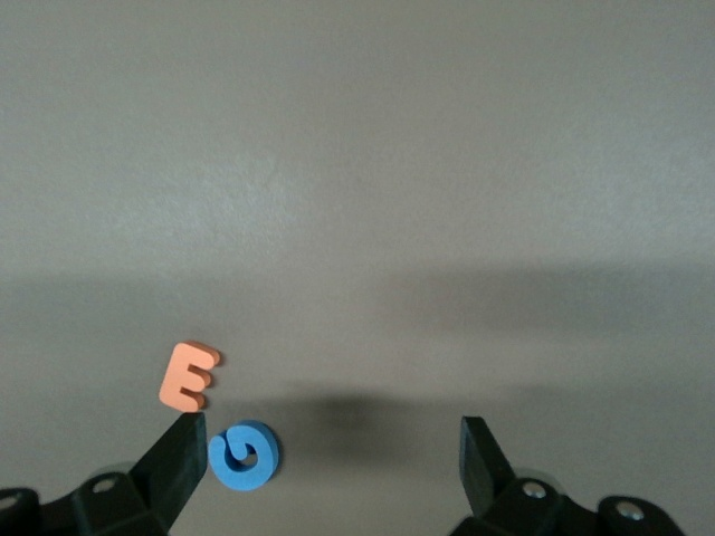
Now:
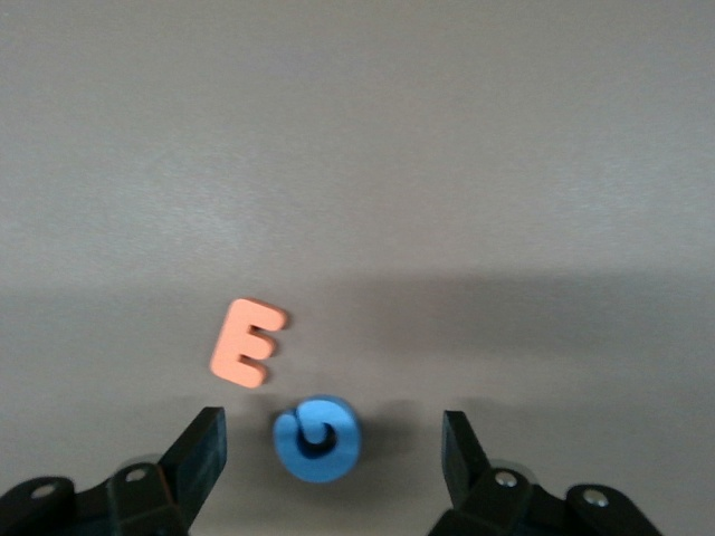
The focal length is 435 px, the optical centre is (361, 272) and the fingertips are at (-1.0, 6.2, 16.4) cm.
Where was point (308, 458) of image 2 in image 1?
[235, 471]
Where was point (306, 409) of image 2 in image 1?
[232, 432]
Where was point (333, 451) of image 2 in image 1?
[254, 466]
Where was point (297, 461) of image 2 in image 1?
[226, 473]
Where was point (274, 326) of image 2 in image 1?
[209, 365]
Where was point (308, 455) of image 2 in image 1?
[235, 468]
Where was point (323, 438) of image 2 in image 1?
[245, 455]
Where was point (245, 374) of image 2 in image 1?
[186, 403]
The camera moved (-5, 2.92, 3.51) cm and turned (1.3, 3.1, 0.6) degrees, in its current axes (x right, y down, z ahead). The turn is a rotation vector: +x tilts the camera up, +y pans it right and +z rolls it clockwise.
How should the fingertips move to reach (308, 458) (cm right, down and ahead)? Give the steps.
Same point in image 1: (235, 471)
Lens distortion: small
Corrected for the turn = (235, 471) rotated by (-1.3, -3.1, -0.6) degrees = (210, 488)
Parallax in x = 210 − 308 = -98 px
Pixels from centre = 210 − 361 = -151 px
Depth = (focal length × move right − pixels from centre × move ahead) / parallax = (435 × (-5) − (-151) × 3.51) / (-98) = (-2175 − (-530.01)) / (-98) = -1644.99 / (-98) = 16.8 cm
Right of the camera = (x − centre x) × depth / focal length = (308 − 361) × 16.8 / 435 = -2.0 cm
Down from the camera = (y − centre y) × depth / focal length = (458 − 272) × 16.8 / 435 = 7.2 cm
From the fingertips = (right, down, depth) − fingertips = (-2.0, 7.2, 16.8) − (-1.0, 6.2, 16.4) = (-1.0, 1.0, 0.4) cm
Between the fingers? maybe
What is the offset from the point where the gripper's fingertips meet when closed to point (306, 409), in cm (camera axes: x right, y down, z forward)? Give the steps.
Same point in image 1: (232, 432)
Lens distortion: small
Corrected for the turn = (232, 432) rotated by (-1.3, -3.1, -0.6) degrees = (206, 448)
Parallax in x = 206 − 306 = -100 px
Pixels from centre = 206 − 361 = -155 px
Depth = (focal length × move right − pixels from centre × move ahead) / parallax = (435 × (-5) − (-155) × 3.51) / (-100) = (-2175 − (-544.05)) / (-100) = -1630.95 / (-100) = 16.3 cm
Right of the camera = (x − centre x) × depth / focal length = (306 − 361) × 16.3 / 435 = -2.1 cm
Down from the camera = (y − centre y) × depth / focal length = (409 − 272) × 16.3 / 435 = 5.1 cm
From the fingertips = (right, down, depth) − fingertips = (-2.1, 5.1, 16.3) − (-1.0, 6.2, 16.4) = (-1.1, -1.1, -0.1) cm
Between the fingers? maybe
